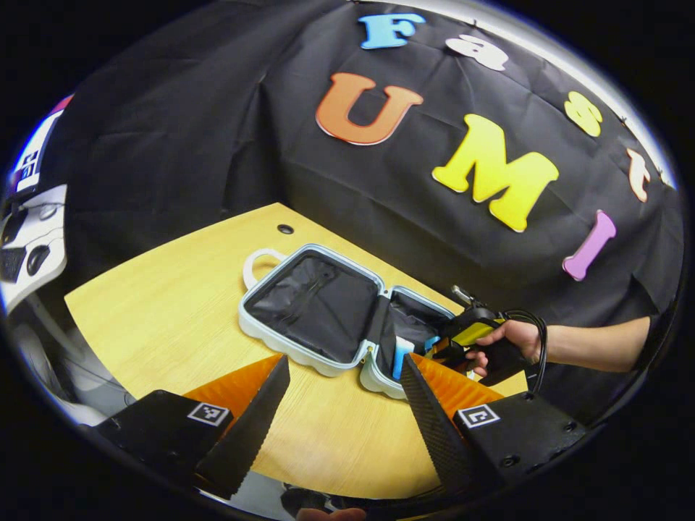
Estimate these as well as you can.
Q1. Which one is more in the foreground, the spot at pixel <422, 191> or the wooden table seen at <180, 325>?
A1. The wooden table seen at <180, 325>.

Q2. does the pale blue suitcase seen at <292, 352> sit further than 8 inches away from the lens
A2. Yes.

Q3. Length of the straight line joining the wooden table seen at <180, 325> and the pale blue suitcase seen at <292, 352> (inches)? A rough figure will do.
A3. About 8 inches.

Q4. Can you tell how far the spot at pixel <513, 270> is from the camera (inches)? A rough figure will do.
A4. About 24 inches.

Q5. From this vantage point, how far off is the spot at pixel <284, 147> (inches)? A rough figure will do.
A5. About 27 inches.

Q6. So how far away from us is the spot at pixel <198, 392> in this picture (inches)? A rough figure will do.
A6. About 3 inches.

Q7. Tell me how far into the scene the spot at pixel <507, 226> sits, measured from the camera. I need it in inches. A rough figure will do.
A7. About 22 inches.

